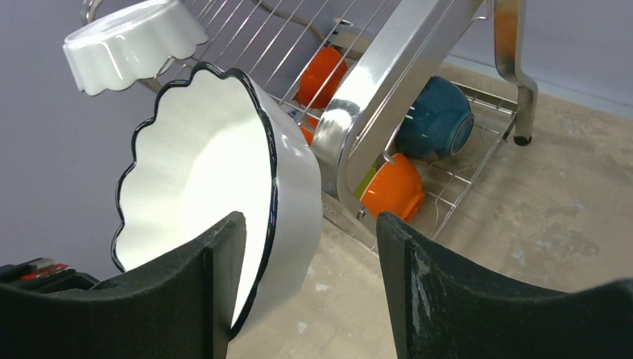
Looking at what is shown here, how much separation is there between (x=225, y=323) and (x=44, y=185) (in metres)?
0.611

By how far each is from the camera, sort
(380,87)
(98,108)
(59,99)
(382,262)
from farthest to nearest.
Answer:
(98,108) → (59,99) → (380,87) → (382,262)

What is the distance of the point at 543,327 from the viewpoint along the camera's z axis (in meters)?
0.046

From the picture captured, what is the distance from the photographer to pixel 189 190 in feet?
0.760

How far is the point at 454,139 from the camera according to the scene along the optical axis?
46.0 cm

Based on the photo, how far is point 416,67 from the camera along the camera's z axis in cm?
22.3

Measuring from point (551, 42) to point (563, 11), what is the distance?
0.055m

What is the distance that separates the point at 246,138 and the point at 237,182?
0.085 feet

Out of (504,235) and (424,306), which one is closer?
(424,306)

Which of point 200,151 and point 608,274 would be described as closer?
point 200,151

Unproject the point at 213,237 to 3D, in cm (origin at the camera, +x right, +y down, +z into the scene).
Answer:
(-3.2, 1.8, 10.9)

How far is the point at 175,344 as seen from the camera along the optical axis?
0.238ft

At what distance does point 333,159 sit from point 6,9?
20.59 inches

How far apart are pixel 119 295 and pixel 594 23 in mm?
578

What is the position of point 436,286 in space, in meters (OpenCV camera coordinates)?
(0.026, 0.024, 0.077)

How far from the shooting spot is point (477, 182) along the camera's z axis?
53.3cm

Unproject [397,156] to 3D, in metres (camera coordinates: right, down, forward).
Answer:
(0.107, -0.030, 0.463)

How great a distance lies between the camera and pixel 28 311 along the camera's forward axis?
0.131ft

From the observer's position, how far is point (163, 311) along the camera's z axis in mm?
67

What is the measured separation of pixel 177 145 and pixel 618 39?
1.742 ft

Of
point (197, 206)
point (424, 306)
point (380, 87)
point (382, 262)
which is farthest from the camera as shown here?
point (197, 206)

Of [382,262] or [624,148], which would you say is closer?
[382,262]

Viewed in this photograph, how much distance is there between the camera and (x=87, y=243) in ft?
2.150
